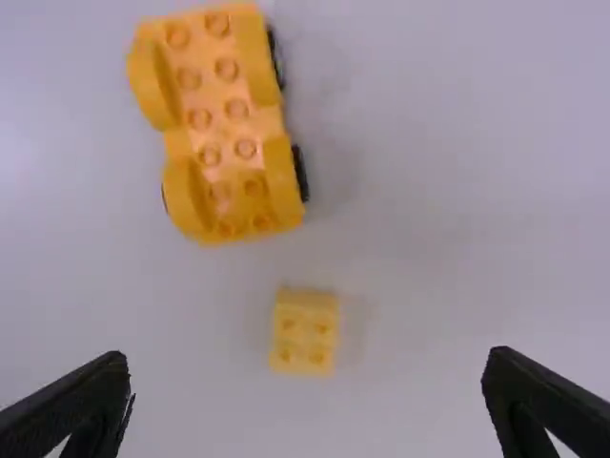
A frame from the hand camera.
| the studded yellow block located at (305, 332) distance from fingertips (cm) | 8.9 |
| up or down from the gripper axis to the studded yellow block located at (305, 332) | down |
